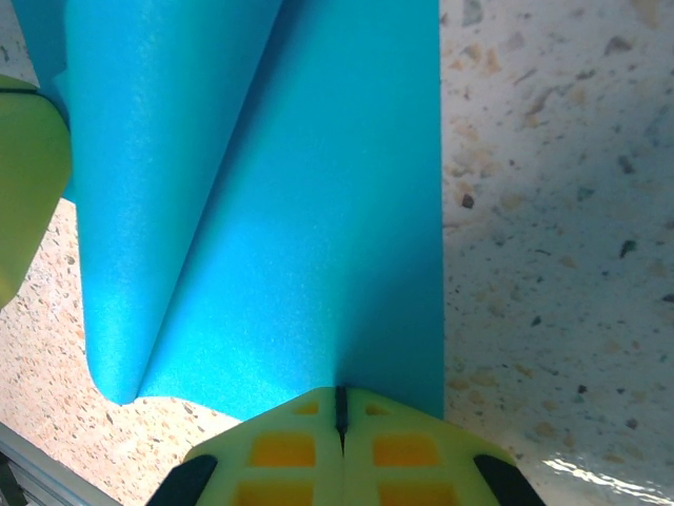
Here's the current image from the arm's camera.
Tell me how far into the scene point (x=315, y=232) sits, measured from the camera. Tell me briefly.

The camera is separated from point (x=315, y=232) by 7.8 cm.

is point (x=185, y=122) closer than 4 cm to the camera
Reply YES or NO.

NO

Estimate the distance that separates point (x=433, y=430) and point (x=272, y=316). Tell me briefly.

The actual distance between point (x=433, y=430) and point (x=272, y=316) is close to 4.2 cm.

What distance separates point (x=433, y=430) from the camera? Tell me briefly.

In camera coordinates, point (x=433, y=430) has a depth of 7.0 cm.

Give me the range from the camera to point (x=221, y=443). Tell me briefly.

The estimated depth of point (x=221, y=443) from the camera is 6.7 cm.

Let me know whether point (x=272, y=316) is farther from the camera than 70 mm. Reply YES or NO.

YES

